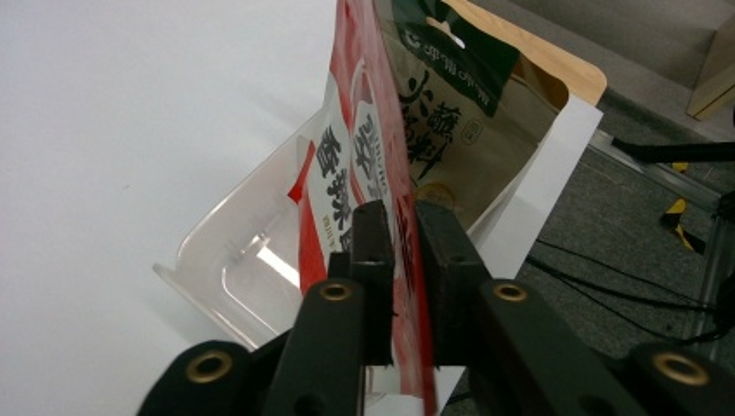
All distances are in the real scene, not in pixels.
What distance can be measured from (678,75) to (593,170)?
2.010ft

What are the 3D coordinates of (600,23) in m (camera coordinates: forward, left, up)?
(1.474, -0.924, 0.727)

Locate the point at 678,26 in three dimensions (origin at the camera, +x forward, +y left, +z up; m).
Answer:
(1.506, -1.255, 0.727)

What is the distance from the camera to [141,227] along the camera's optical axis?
27.8 cm

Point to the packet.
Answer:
[359,165]

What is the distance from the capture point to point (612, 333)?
0.940 metres

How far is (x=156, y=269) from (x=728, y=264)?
4.410ft

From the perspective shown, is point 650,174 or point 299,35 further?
point 650,174

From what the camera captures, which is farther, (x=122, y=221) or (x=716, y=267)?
(x=716, y=267)

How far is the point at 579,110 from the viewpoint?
14.94 inches

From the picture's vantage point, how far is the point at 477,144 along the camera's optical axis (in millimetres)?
201

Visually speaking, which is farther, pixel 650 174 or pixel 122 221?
pixel 650 174

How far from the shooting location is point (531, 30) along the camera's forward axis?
4.655ft

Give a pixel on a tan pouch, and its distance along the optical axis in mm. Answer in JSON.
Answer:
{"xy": [472, 130], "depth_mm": 198}

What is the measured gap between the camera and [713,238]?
1.054m

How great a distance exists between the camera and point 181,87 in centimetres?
34.5

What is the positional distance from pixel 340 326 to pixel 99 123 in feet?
1.155

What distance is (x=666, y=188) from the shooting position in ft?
3.730

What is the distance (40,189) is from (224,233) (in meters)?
0.151
